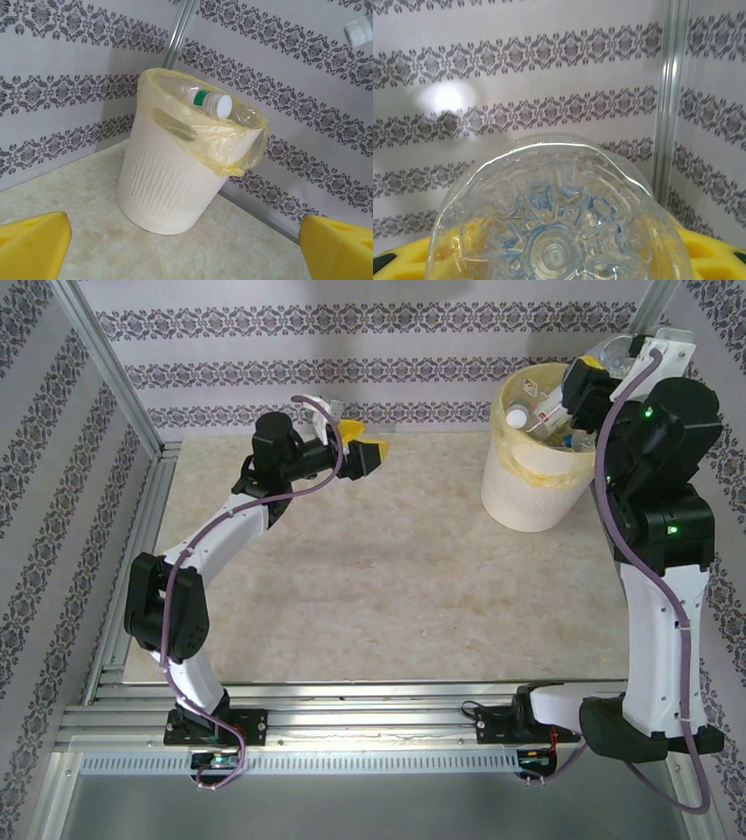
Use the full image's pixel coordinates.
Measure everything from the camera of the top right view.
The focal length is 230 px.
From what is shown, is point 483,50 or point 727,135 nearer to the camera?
point 727,135

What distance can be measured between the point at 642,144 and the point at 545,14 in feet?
1.277

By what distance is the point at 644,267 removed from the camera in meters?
0.062

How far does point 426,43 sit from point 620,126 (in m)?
0.469

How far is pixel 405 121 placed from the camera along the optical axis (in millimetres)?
520

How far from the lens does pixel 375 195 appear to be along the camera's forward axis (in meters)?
0.587

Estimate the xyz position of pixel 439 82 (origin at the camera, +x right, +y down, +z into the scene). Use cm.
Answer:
(-26.1, -13.0, 49.5)

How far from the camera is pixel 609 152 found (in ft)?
1.990

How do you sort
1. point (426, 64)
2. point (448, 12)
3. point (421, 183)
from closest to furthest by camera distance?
point (448, 12) < point (426, 64) < point (421, 183)

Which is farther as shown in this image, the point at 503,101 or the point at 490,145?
the point at 490,145

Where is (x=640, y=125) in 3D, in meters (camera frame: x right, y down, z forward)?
(0.207, -0.044, 0.583)

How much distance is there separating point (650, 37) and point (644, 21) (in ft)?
0.119

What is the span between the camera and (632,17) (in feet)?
1.575

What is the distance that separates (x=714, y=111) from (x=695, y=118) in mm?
57

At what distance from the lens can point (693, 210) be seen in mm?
531

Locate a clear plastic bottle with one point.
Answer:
(553, 216)

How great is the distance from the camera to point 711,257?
0.207 ft

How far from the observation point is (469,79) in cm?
50.0
